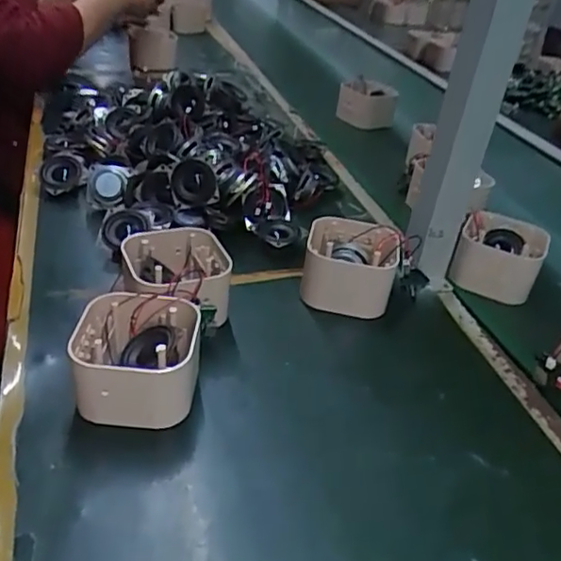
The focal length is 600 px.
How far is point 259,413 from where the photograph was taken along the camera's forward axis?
1.559ft

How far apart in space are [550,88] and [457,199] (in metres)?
0.876

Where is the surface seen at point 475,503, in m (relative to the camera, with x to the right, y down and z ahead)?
(0.136, 0.155, 0.419)

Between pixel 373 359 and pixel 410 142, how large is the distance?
1.713ft

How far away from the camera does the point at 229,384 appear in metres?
0.507

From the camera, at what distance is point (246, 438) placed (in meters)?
0.455

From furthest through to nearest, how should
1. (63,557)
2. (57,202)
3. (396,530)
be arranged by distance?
(57,202) > (396,530) > (63,557)

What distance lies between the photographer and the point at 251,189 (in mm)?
683

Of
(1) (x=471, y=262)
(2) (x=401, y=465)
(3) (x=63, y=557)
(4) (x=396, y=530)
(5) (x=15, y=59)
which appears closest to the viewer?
(3) (x=63, y=557)

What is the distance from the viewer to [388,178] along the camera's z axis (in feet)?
3.359

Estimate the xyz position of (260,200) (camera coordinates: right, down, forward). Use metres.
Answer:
(-0.023, -0.092, 0.692)

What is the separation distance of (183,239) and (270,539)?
29.5 cm

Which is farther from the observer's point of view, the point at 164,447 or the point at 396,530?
the point at 164,447

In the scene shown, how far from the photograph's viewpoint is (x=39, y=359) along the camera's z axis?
1.621 feet

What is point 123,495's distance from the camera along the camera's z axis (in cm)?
40.0

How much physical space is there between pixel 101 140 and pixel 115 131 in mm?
22

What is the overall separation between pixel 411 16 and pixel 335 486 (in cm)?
219.2

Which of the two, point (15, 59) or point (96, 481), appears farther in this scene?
point (15, 59)

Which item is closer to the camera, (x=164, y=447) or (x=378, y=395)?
(x=164, y=447)

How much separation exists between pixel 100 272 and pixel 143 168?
0.161 m

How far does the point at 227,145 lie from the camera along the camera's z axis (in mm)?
782

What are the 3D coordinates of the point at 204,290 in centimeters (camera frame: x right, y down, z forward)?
(-6.5, 0.9, 51.5)

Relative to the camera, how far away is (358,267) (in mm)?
554
